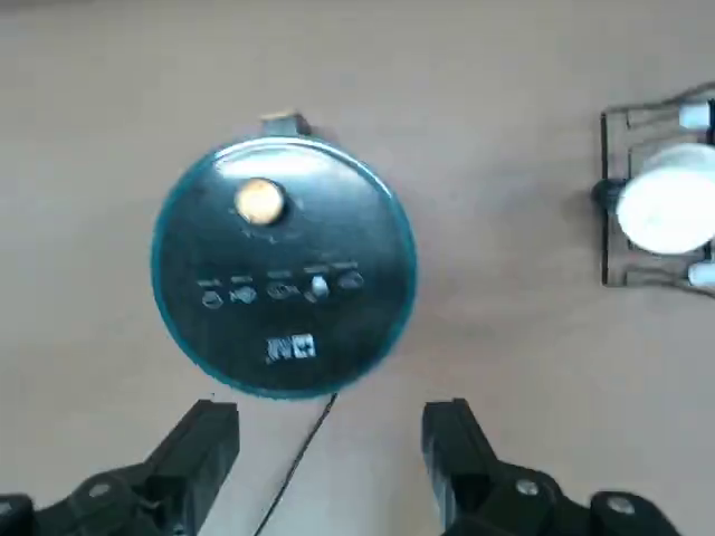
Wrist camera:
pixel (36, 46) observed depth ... 57.9 centimeters
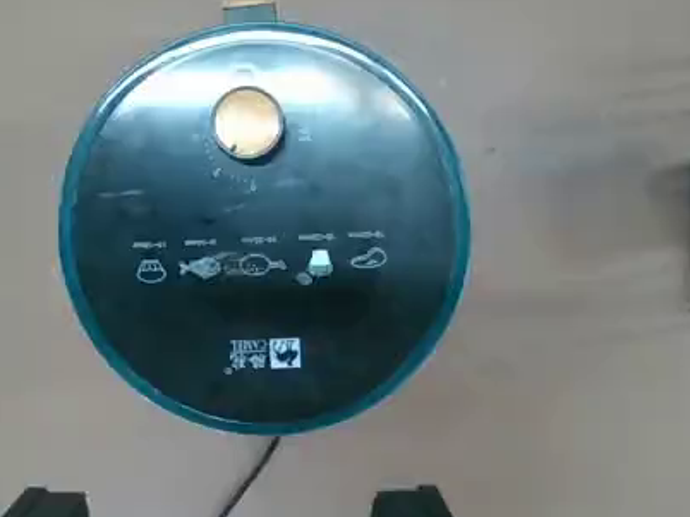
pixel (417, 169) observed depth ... 33.6 centimeters
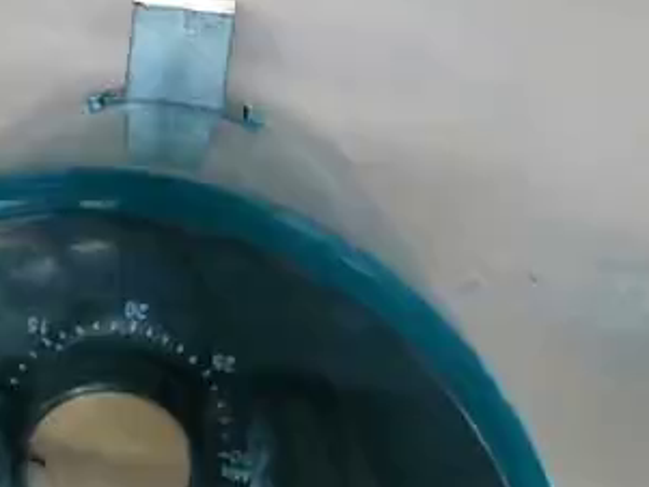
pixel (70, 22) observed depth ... 39.9 centimeters
